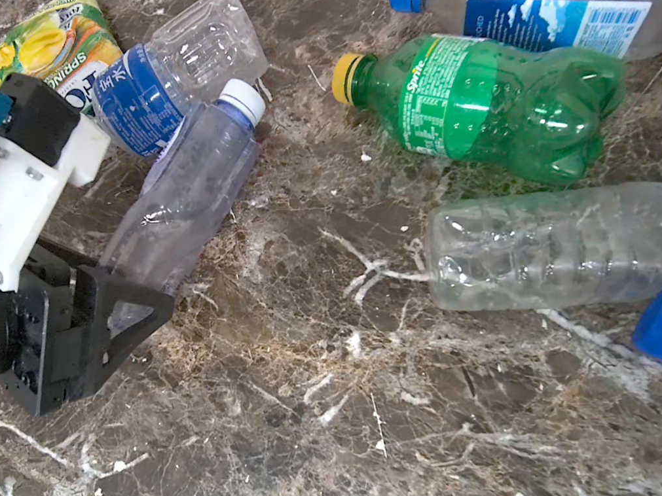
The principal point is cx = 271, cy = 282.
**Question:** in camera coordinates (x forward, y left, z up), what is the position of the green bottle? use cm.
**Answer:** [22.9, -10.8, 9.1]

